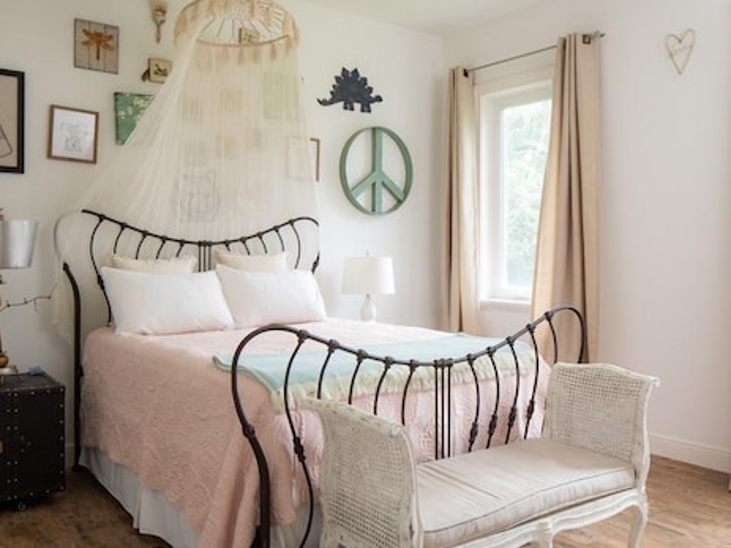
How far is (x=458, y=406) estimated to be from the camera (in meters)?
2.56

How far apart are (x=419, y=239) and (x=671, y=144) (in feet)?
6.21

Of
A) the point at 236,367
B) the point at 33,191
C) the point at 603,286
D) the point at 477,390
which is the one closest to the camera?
the point at 236,367

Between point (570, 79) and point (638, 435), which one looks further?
point (570, 79)

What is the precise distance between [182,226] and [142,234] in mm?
218

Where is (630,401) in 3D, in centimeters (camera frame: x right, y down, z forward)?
(91, 44, 241)

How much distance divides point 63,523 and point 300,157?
212 centimetres

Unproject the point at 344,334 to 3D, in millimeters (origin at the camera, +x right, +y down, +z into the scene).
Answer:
(-99, 290, 3384)

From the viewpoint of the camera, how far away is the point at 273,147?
3775 mm

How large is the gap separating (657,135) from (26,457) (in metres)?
3.58

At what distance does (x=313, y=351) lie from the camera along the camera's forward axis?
8.92ft

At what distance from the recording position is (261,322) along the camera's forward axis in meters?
3.68

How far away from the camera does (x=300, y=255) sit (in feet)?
14.5

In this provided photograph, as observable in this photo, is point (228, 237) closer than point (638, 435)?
No

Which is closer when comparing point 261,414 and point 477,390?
point 261,414

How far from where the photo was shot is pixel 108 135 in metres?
3.79

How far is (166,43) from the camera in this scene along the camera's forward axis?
3.96 meters

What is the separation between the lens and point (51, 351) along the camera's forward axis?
3624 mm

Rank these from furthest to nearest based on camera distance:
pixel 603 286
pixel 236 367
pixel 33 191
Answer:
pixel 603 286 > pixel 33 191 > pixel 236 367

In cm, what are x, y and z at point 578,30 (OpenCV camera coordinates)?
(131, -150, 431)

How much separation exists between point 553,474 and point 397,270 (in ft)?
9.60

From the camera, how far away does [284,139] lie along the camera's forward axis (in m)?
3.77

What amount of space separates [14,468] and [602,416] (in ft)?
7.93
